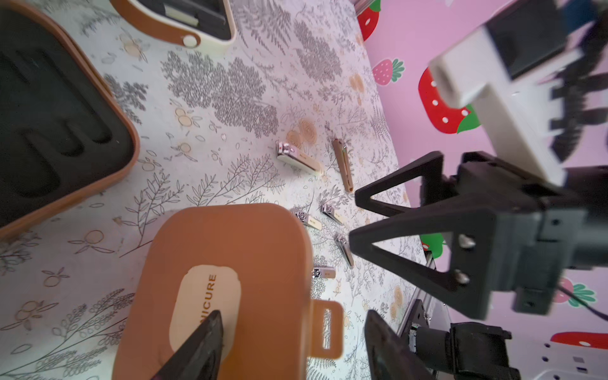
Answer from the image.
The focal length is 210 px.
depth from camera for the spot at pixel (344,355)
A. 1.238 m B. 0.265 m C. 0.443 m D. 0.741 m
B
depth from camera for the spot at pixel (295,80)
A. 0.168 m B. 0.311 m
B
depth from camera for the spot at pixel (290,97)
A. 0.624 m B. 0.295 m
B
